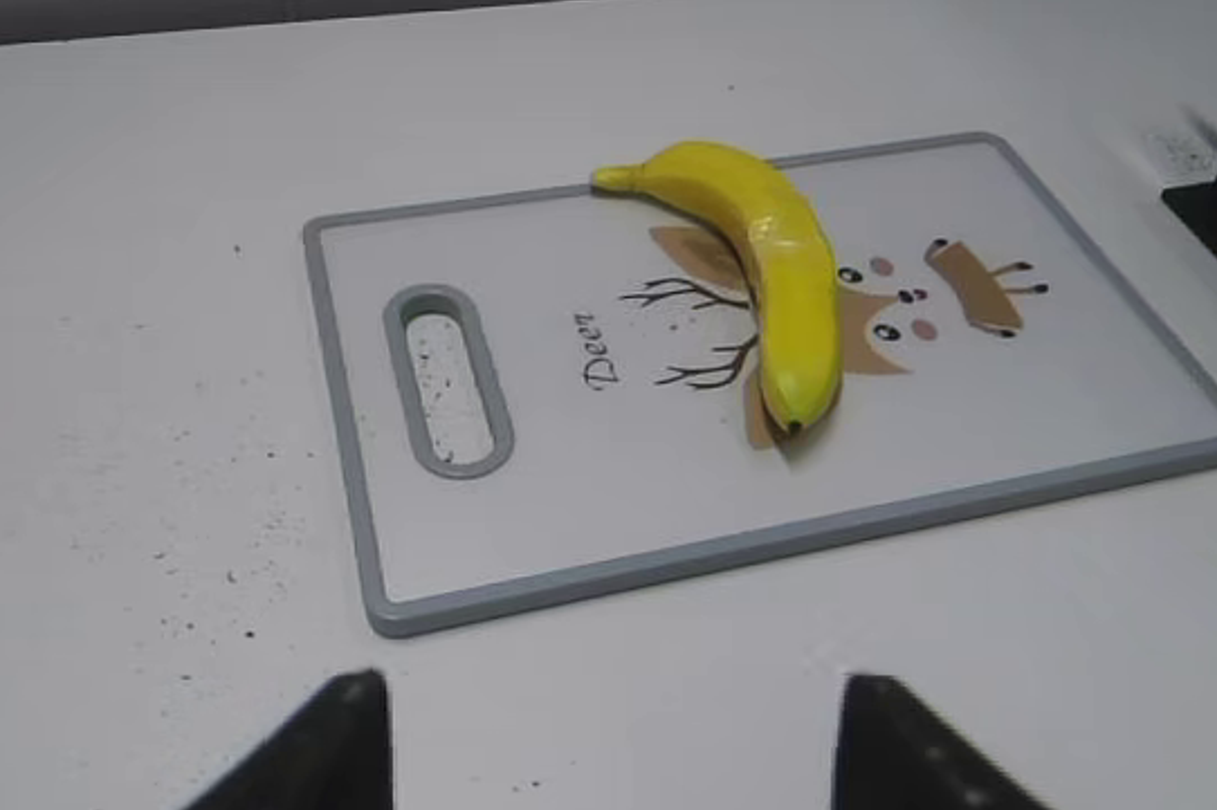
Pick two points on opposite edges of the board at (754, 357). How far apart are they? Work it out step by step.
Physical size ≈ 37.0 cm
Endpoints: (336, 431), (1132, 291)
Size in the image = sqrt((1132 - 336)^2 + (431 - 291)^2) = 808 px
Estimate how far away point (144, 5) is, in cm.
65.4
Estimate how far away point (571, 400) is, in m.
0.461
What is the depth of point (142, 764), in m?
0.357
